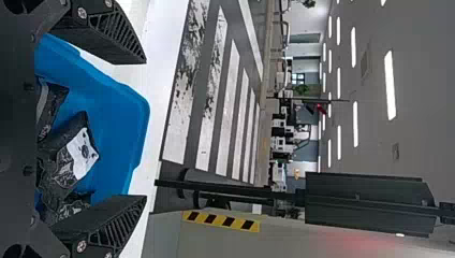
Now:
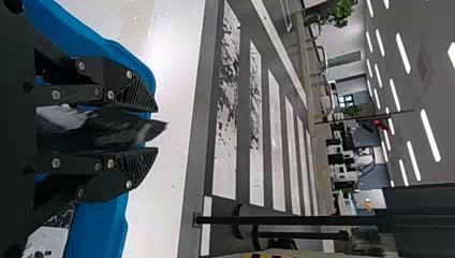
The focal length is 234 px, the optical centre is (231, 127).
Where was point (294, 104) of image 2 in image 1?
[250, 76]
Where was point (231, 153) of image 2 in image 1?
[184, 120]
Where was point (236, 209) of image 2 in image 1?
[182, 172]
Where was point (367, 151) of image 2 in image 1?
[306, 128]
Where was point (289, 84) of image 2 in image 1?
[249, 55]
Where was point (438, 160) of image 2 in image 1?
[355, 146]
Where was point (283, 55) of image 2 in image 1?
[249, 24]
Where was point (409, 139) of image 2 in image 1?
[340, 124]
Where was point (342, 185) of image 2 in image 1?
[279, 155]
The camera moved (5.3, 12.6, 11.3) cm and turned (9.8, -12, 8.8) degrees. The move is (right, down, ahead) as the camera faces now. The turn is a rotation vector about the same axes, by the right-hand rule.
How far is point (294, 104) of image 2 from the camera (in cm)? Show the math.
Same point in image 1: (250, 76)
Lens distortion: small
Corrected for the turn = (250, 76) rotated by (-9.8, 12, -8.8) degrees = (295, 110)
Parallax in y = 110 - 104 = 6 px, too small to triangulate
Estimated depth ~ 525.9 cm
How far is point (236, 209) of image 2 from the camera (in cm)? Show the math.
Same point in image 1: (182, 172)
Lens distortion: small
Corrected for the turn = (182, 172) rotated by (-9.8, 12, -8.8) degrees = (241, 218)
Parallax in y = 218 - 209 = 9 px, too small to triangulate
Estimated depth ~ 217.8 cm
